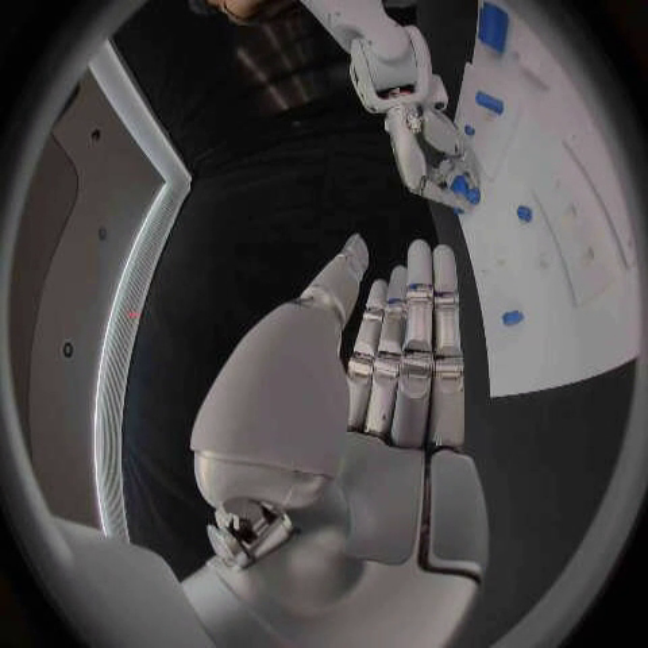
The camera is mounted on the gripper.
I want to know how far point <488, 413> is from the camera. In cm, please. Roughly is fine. Roughly 19 centimetres.
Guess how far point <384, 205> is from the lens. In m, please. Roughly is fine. Roughly 0.78 metres.
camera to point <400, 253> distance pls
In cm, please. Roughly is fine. Roughly 68 centimetres.
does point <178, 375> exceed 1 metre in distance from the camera No.
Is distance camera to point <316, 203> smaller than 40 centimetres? No.
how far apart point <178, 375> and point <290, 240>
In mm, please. Roughly 739 millimetres.
